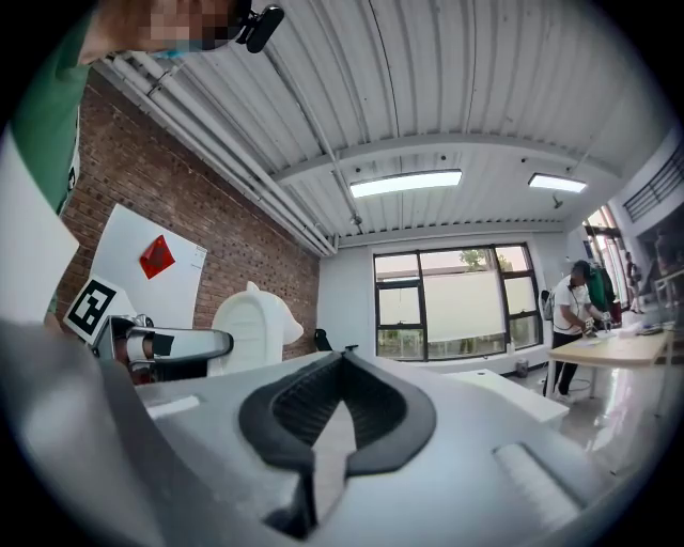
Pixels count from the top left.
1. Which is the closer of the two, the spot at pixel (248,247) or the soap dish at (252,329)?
The soap dish at (252,329).
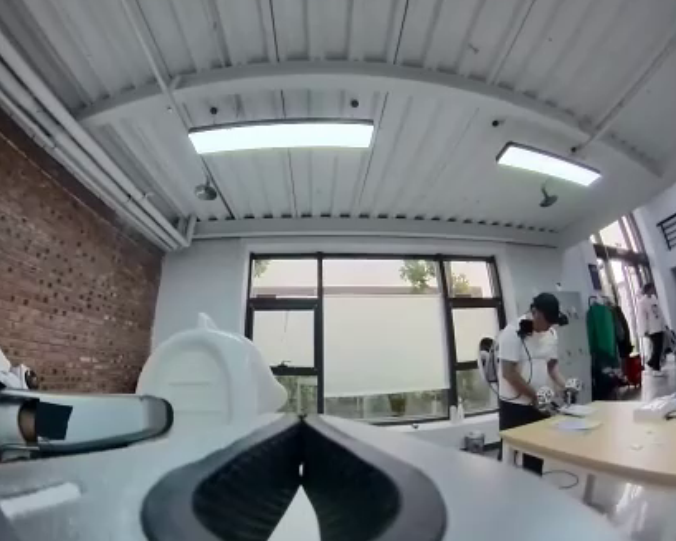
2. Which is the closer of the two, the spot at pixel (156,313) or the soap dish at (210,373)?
The soap dish at (210,373).
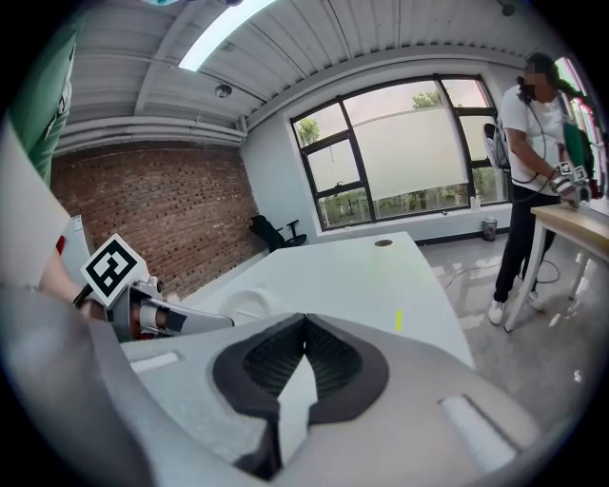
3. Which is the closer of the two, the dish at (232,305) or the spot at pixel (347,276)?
The dish at (232,305).
